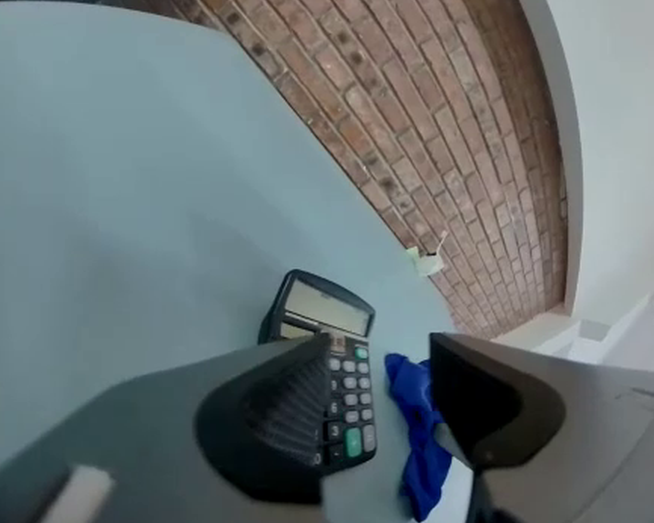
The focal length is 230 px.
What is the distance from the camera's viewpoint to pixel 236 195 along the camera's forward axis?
24.1 cm

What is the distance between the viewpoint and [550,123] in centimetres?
42.6

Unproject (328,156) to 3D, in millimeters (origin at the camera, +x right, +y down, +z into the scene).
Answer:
(-3, -284, 581)

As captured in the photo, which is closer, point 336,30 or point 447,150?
point 336,30

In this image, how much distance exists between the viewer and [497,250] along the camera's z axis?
2.613 ft

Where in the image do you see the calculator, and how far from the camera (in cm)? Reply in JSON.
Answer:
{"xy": [323, 309], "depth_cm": 19.3}

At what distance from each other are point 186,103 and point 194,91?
3.8 cm

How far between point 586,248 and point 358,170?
106.9 cm

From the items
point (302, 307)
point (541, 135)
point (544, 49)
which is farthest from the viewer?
point (541, 135)

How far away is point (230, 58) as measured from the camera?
0.35 m

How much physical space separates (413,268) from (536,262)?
0.73m

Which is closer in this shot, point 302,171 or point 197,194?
point 197,194

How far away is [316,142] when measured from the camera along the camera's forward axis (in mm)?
551

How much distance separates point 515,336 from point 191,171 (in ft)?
6.28

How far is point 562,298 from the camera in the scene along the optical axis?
1.07 metres

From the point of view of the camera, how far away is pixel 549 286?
0.97 meters

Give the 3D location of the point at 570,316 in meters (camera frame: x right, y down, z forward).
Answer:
(1.624, 0.465, 1.028)

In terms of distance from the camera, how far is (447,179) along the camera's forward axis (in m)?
0.61
